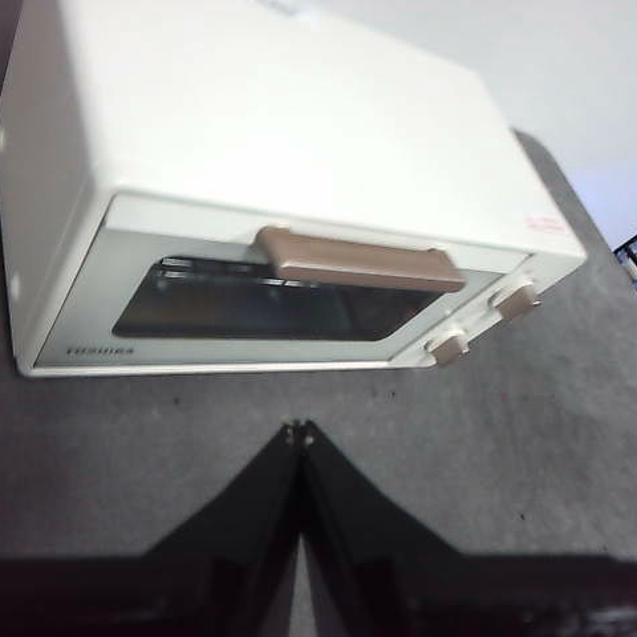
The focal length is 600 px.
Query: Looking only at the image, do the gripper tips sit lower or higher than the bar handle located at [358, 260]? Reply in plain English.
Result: In the image, the gripper tips appear lower than the bar handle located at [358, 260].
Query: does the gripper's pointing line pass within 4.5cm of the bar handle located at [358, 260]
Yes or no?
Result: Yes
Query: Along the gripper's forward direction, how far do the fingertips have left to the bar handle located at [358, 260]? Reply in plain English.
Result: The along-axis distance from the fingertips to the bar handle located at [358, 260] works out to 19.6cm.
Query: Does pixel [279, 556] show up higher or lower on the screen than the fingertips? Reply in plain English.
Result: In the shot, pixel [279, 556] appears lower than the fingertips.
